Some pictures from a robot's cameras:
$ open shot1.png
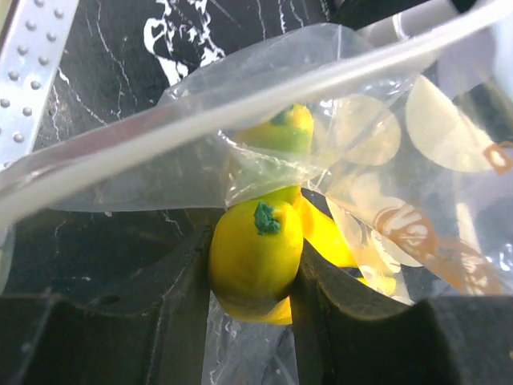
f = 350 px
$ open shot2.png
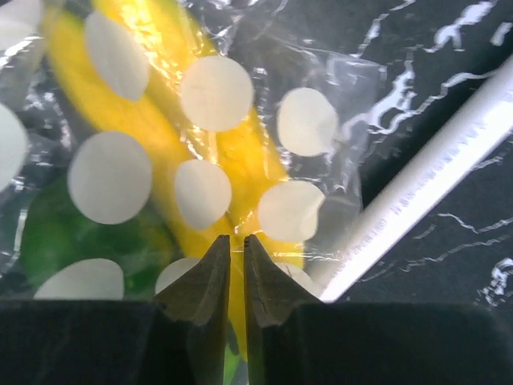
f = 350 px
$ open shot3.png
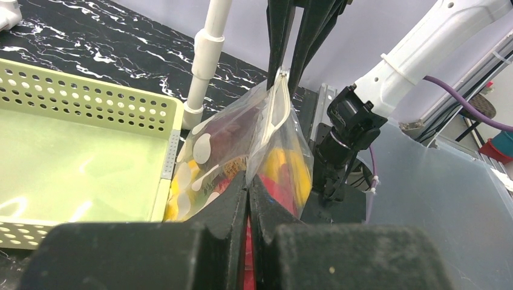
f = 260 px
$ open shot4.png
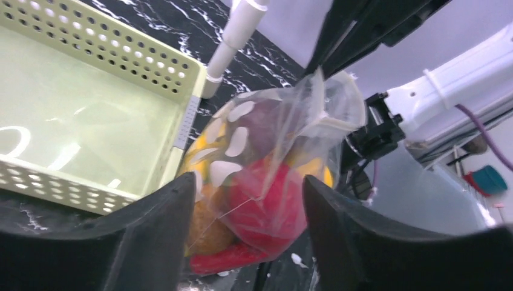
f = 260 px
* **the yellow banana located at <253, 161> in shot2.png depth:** 15 cm.
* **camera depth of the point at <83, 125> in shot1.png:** 16 cm.
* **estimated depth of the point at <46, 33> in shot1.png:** 8 cm.
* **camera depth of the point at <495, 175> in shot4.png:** 234 cm.
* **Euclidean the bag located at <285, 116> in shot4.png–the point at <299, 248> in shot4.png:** 25 cm.
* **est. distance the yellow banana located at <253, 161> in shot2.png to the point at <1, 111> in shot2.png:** 10 cm.
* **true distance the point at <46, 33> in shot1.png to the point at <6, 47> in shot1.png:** 1 cm.
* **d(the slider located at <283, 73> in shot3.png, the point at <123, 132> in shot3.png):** 32 cm.
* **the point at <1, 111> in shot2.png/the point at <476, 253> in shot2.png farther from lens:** The point at <476, 253> in shot2.png.
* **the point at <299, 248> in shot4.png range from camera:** 37 cm.
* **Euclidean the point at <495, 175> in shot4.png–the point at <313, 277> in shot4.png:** 290 cm.
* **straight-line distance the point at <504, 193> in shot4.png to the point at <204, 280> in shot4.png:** 306 cm.
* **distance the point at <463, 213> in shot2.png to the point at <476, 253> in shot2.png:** 4 cm.
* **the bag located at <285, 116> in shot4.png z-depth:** 20 cm.
